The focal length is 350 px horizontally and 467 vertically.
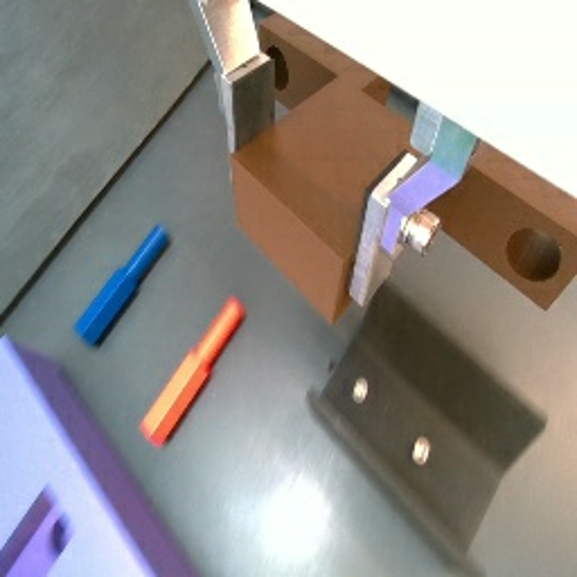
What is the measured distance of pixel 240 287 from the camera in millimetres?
313

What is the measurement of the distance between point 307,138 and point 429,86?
0.100 metres

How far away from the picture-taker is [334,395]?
26.6 cm

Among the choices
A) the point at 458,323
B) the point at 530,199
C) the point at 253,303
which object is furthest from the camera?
the point at 253,303

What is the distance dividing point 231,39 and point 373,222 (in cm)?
8.2

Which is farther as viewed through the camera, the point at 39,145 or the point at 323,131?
the point at 39,145

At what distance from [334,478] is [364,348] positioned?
76 mm

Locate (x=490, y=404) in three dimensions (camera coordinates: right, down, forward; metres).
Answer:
(0.135, 0.055, 0.227)

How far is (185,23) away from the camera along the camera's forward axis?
1.241 feet

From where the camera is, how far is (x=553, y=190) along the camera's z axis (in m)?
0.152

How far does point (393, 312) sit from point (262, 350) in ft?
0.350

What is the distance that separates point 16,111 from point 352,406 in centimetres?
35.4

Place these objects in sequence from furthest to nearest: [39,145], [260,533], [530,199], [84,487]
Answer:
[39,145] > [260,533] > [84,487] > [530,199]

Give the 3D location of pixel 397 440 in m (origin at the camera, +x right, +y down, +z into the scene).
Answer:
(0.083, 0.080, 0.251)

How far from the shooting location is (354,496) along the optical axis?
249mm

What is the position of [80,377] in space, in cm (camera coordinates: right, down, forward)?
(-17.9, 5.8, 31.1)

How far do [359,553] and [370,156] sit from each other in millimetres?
197

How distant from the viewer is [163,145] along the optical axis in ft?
1.236

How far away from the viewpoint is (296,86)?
219 millimetres

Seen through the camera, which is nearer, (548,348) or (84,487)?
(84,487)

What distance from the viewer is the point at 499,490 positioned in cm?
23.7

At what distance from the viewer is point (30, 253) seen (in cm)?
33.9
